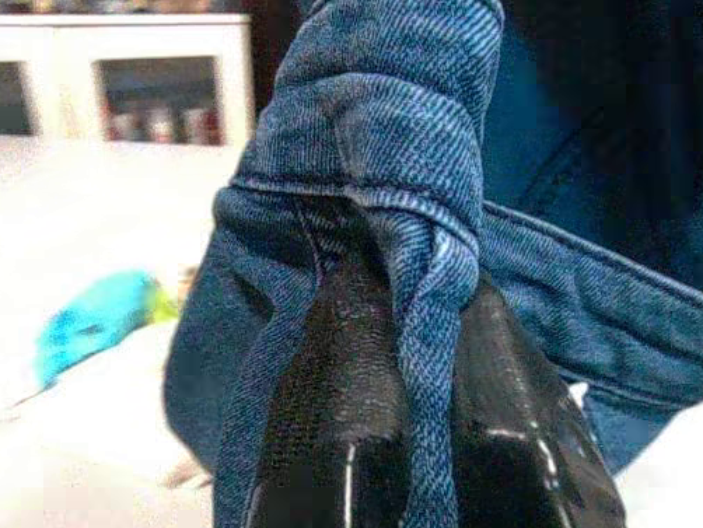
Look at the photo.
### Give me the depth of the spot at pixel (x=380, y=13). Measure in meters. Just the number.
0.080

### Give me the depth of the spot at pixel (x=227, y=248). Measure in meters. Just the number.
0.118

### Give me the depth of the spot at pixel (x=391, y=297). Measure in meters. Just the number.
0.069

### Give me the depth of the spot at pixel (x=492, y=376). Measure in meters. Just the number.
0.062

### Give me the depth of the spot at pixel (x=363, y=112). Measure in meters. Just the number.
0.077

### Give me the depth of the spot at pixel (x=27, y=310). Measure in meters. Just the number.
0.400

